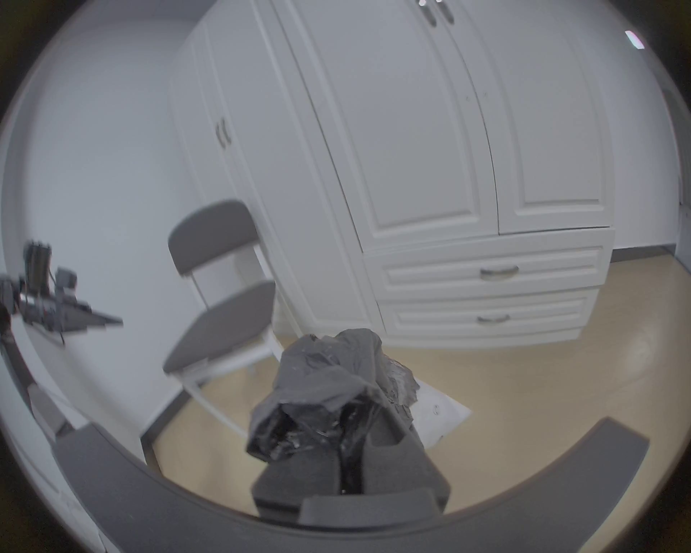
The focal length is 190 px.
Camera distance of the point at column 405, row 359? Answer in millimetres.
698 millimetres
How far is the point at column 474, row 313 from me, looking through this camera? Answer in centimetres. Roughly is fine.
53 centimetres
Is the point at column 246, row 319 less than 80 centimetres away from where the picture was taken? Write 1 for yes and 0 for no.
1
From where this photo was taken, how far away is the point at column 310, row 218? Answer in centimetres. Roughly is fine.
61 centimetres
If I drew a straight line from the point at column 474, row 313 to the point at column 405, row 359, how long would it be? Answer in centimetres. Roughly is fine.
33 centimetres
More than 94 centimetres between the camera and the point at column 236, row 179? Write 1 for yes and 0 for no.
0
